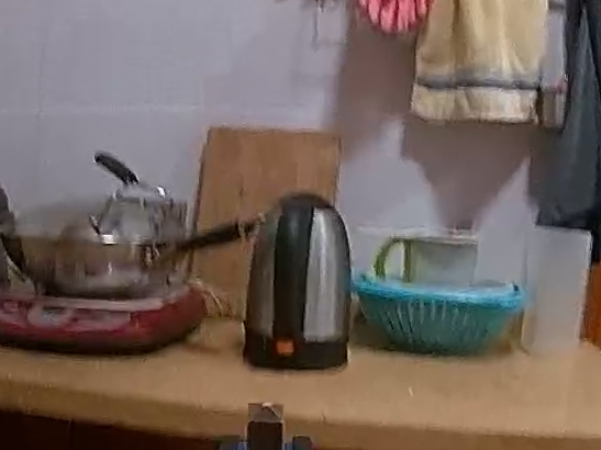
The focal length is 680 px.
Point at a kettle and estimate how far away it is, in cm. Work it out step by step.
Pixel: (299, 273)
Endpoints: (294, 367), (305, 193)
Size in pixels = sqrt((305 - 294)^2 + (367 - 193)^2) = 174 px
Actual size: about 22.7 cm
Distance = focal length * actual size / size in pixels = 680 * 22.7 / 174 = 88.7 cm
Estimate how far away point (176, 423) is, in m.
0.75
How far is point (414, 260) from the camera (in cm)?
107.0
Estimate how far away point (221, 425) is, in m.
0.74
